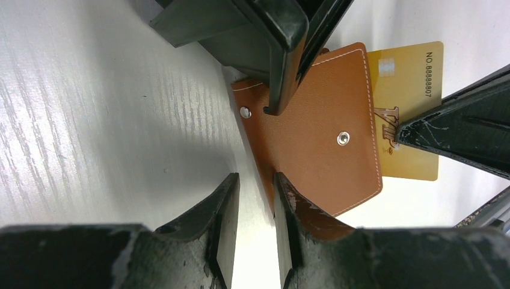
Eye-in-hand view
* **measured fingertip distance to the wallet:** 1.5 inches
* **fingertip-to-orange-tan credit card distance:** 4.1 inches
